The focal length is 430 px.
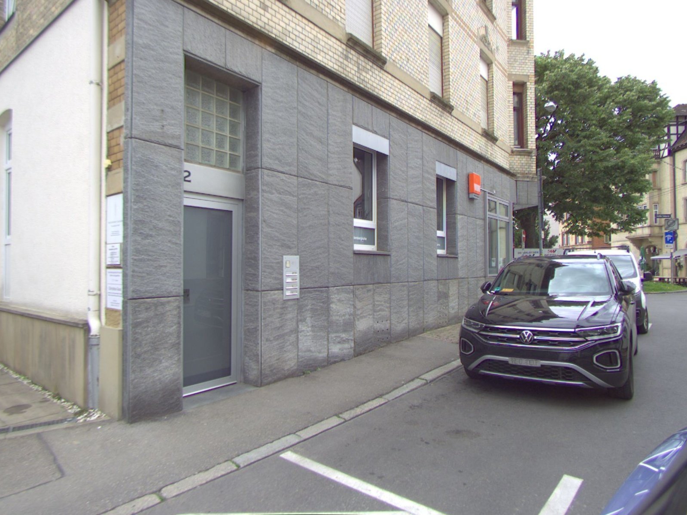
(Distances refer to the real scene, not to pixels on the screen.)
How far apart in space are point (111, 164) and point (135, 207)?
0.64m

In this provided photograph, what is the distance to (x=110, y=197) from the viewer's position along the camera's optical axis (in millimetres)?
4083

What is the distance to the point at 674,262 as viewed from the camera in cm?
4030

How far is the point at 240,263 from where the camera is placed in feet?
17.1

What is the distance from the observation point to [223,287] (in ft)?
16.8

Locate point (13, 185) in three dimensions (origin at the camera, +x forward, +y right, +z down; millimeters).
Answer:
(5810, -4773, -1008)

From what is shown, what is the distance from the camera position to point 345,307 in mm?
6352

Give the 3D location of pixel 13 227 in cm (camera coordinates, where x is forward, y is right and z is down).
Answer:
(581, -477, -42)

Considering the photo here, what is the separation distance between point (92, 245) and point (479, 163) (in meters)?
9.46

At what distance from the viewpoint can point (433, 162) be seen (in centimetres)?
887

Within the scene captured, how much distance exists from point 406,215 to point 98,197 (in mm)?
5256

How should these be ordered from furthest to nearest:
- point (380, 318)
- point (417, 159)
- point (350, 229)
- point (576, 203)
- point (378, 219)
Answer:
point (576, 203) > point (417, 159) > point (378, 219) > point (380, 318) > point (350, 229)

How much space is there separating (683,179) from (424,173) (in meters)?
42.2

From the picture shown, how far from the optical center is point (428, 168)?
8.66 metres

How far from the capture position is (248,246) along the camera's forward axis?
523cm

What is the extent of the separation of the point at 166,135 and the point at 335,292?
3.14 meters

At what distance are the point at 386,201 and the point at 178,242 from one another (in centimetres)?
401

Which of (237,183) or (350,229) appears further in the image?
(350,229)

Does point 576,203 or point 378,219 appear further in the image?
point 576,203

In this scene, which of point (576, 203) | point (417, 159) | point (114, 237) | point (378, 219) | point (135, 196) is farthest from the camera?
point (576, 203)

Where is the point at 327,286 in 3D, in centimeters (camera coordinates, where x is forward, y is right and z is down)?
(604, -23, 39)

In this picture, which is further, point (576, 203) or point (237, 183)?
point (576, 203)

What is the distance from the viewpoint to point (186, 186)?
14.9 ft
